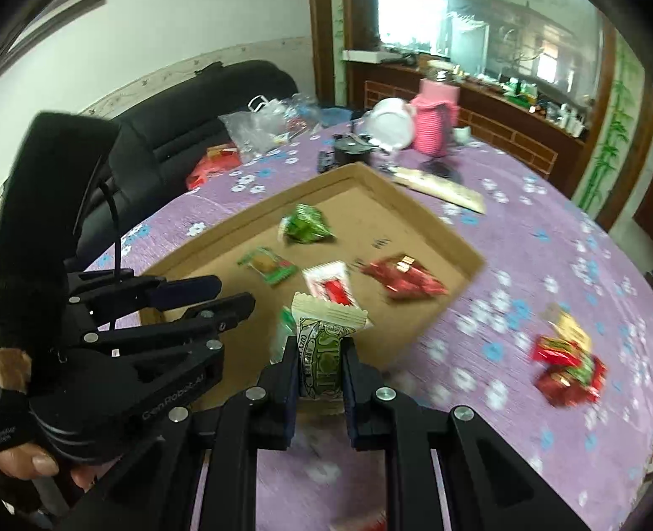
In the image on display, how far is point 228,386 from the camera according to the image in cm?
18.4

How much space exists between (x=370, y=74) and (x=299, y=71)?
22.70 inches

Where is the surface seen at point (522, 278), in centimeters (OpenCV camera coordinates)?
(24.0, 1.3, 24.9)

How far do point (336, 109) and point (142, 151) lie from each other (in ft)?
3.023

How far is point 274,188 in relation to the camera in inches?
13.84

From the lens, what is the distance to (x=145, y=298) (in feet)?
0.423

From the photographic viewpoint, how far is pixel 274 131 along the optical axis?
970mm

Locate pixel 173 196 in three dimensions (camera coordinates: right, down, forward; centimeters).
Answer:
(-62.6, -29.0, 90.3)

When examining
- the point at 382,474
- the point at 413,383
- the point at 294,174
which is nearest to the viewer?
the point at 382,474

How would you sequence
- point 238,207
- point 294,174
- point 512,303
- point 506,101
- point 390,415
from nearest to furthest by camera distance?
1. point 390,415
2. point 512,303
3. point 238,207
4. point 294,174
5. point 506,101

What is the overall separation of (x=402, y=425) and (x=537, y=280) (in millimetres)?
311

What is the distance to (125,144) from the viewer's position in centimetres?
72.7

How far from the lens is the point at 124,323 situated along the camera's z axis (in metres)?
0.219

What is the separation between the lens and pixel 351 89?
1.184 metres

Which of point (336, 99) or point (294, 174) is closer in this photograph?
point (294, 174)

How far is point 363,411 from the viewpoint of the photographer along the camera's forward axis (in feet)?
0.235

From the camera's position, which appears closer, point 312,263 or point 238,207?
point 312,263

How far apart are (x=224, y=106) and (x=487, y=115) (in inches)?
44.98

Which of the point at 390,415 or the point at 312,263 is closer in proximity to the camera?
the point at 390,415

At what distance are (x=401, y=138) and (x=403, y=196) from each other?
0.195 m

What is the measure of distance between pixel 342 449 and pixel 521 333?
0.209m

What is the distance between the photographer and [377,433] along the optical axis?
0.209 feet

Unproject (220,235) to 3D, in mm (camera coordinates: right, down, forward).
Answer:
(-115, -34, 262)
